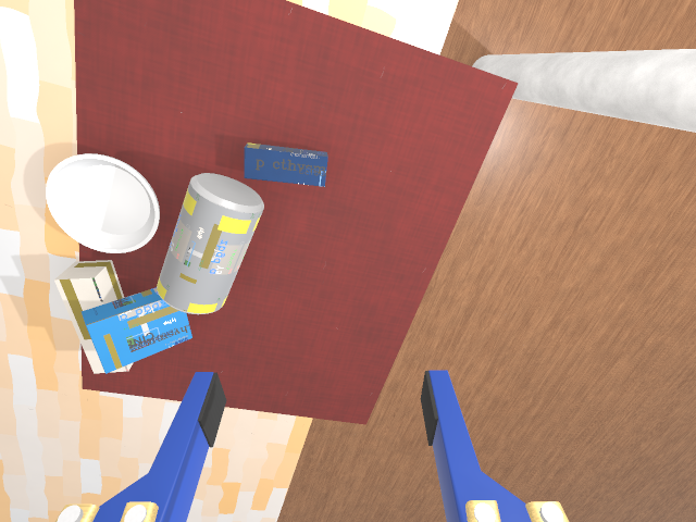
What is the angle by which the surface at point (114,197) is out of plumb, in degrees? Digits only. 90
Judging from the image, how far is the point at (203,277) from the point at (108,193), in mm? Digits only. 128
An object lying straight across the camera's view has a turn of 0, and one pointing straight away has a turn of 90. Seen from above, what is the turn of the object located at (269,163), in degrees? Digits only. 8
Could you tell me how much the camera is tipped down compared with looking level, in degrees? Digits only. 62
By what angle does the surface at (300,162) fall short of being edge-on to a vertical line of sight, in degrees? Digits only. 90
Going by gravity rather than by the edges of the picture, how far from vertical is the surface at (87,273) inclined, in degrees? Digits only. 2
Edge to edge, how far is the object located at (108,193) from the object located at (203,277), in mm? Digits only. 20
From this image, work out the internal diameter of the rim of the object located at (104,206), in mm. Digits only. 88
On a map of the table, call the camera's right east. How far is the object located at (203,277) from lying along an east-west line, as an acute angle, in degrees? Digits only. 64
